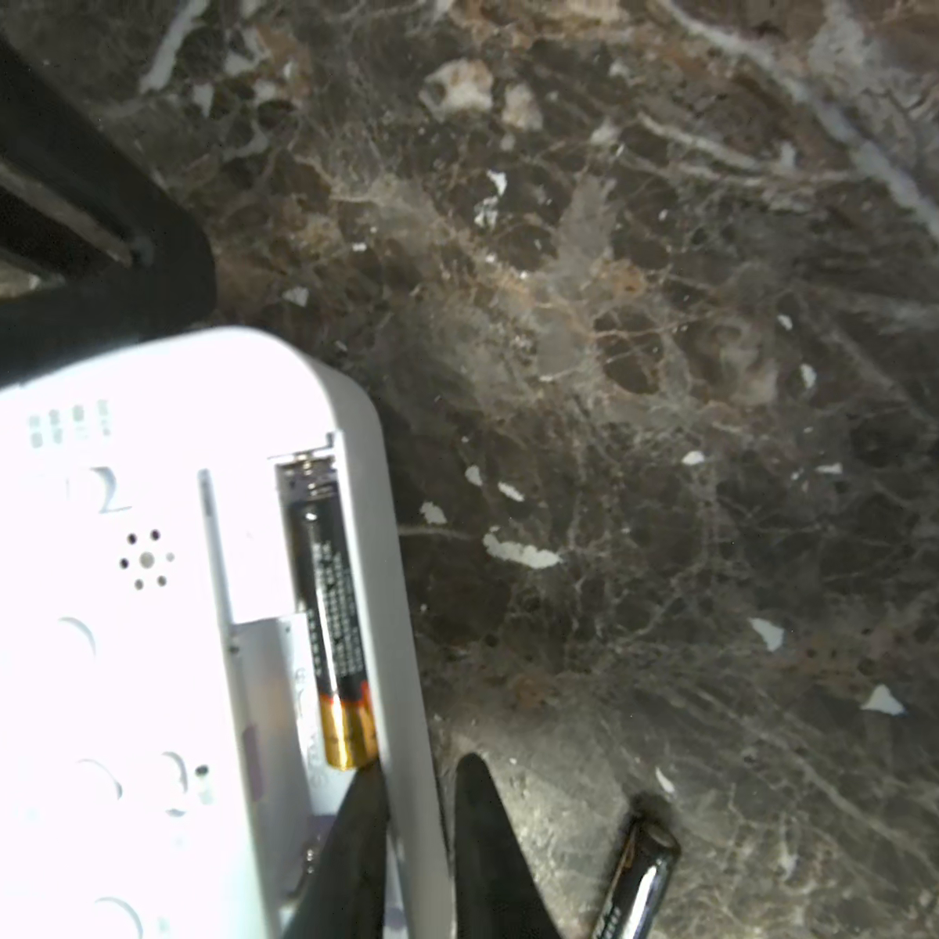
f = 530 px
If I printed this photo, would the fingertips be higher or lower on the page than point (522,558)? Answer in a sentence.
The fingertips are lower in the photo.
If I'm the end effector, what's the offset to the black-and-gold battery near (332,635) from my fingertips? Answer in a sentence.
Shift 14 mm left, 29 mm up and 4 mm forward.
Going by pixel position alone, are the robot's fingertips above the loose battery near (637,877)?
Yes.
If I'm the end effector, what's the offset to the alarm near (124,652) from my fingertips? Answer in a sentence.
Shift 48 mm left, 26 mm up and 3 mm forward.
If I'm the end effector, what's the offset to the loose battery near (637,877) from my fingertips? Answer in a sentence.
Shift 49 mm right, 37 mm down and 6 mm forward.
